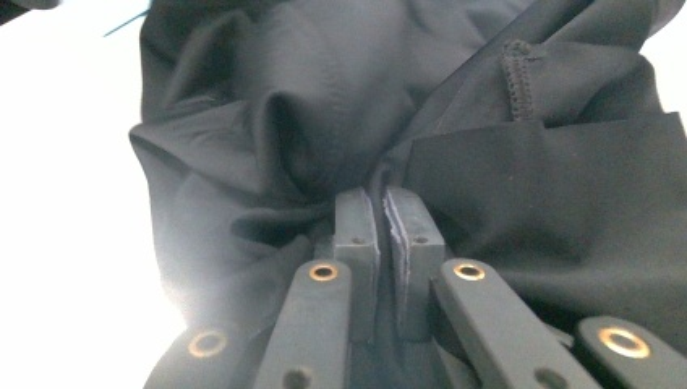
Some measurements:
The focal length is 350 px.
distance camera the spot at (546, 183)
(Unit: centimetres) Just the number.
10.3
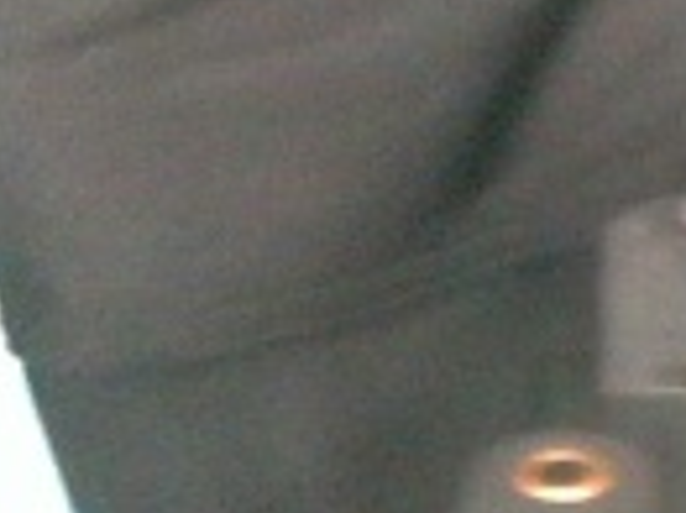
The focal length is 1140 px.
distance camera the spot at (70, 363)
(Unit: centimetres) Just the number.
12.9
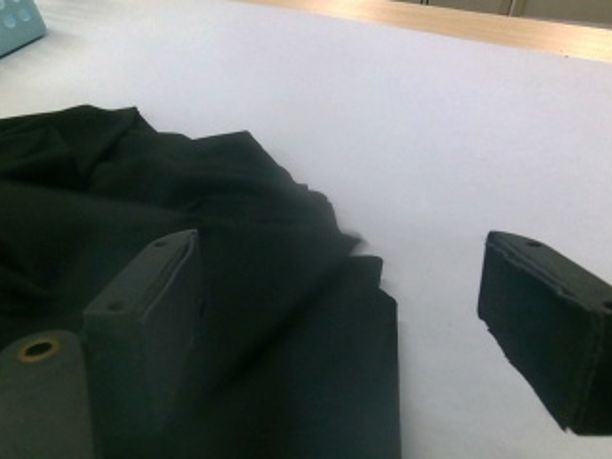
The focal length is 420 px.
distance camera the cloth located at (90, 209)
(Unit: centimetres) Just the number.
21.3
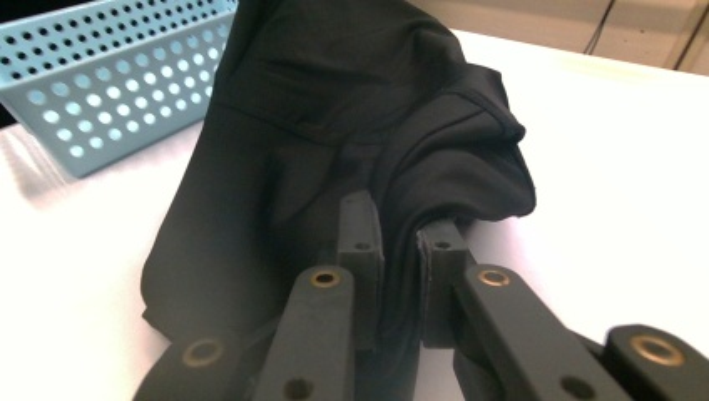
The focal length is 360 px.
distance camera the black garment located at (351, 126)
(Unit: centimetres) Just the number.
16.2
